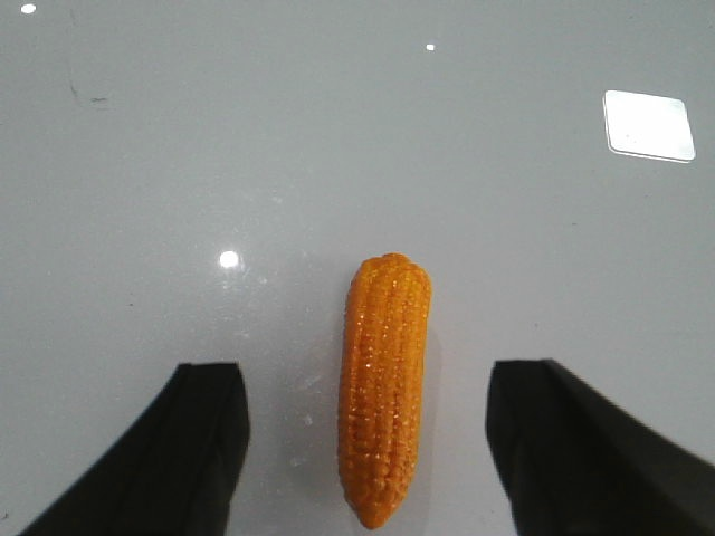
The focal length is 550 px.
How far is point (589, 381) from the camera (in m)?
0.31
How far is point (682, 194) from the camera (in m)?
0.39
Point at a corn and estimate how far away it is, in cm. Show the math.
Pixel: (391, 289)
Edge pixels: (339, 387), (421, 394)
Size in the image = √((421 - 339)² + (394 - 387)²) = 82 px
True size ≈ 4.0 cm
Depth = focal length × true size / size in the image = 550 × 4.0 / 82 = 26.8 cm
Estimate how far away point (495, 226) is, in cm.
36.8
